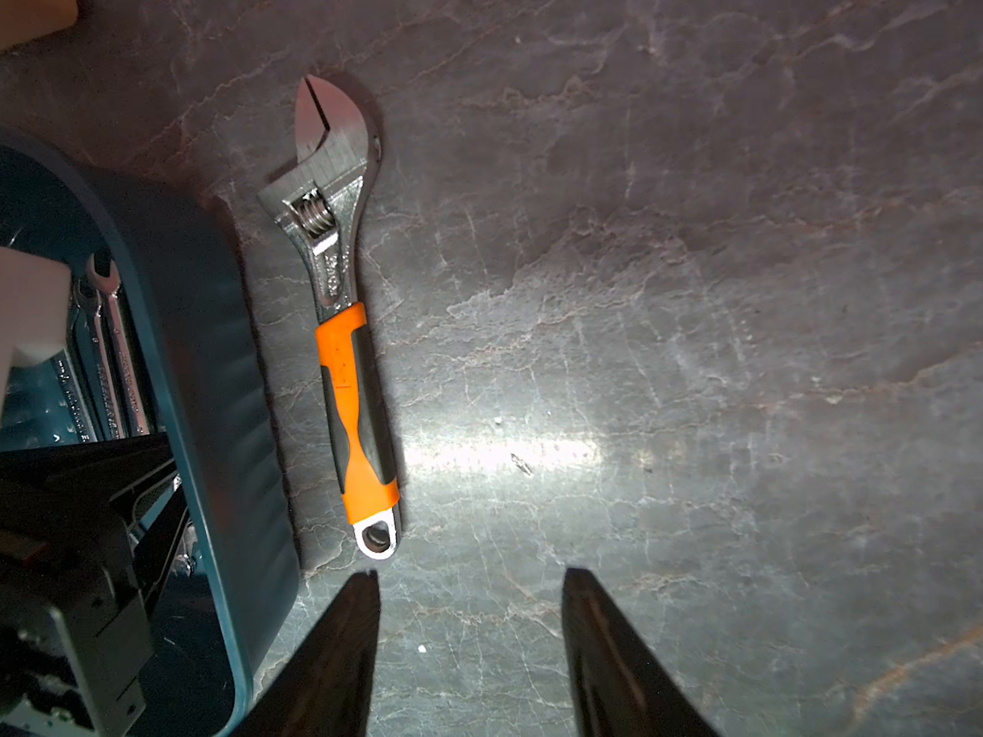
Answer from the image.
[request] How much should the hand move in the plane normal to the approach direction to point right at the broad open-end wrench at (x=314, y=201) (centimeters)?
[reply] left 6.3 / up 6.7
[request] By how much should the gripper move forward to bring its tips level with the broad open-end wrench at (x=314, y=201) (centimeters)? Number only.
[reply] 11.6
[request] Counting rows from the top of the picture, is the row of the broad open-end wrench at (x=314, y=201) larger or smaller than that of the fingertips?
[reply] smaller
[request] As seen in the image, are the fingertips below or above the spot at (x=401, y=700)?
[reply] above
